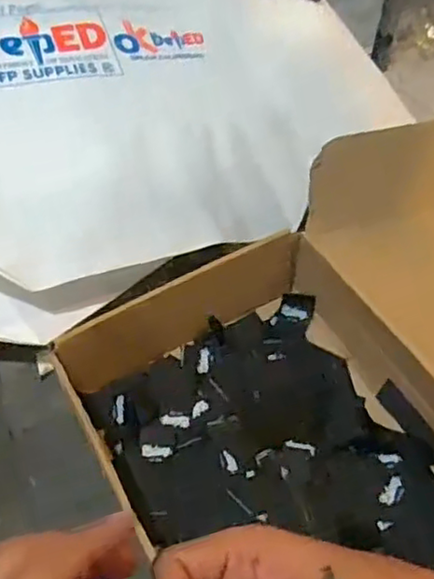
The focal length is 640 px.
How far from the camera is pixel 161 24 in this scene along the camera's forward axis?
0.617 m

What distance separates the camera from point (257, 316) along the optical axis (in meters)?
0.528

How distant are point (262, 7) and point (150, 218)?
0.984 feet

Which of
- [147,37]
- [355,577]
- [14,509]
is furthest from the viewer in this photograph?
[147,37]

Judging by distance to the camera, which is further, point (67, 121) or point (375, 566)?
point (67, 121)

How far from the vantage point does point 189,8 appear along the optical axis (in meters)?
0.637

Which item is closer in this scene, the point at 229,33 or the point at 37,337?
the point at 37,337

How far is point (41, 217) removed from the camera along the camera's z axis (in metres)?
0.489

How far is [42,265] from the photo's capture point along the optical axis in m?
0.468

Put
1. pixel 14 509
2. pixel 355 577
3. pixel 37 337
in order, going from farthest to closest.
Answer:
pixel 37 337 → pixel 14 509 → pixel 355 577

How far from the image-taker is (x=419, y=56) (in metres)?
1.279

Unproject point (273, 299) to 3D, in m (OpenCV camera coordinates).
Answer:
(0.046, 0.008, 0.525)

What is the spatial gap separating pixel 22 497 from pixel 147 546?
4.04 inches

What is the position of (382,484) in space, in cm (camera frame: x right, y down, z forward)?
(11.1, 13.1, 43.5)

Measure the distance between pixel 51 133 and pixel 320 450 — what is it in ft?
1.074

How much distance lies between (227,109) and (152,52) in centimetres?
8.7

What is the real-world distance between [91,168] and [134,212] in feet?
0.173

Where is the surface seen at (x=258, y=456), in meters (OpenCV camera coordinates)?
(0.028, 0.115, 0.442)

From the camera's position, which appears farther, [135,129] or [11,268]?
[135,129]

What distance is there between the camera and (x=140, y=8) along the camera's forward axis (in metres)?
0.617

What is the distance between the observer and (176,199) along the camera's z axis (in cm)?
52.8

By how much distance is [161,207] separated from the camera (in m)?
0.520

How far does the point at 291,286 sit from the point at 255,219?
2.45 inches
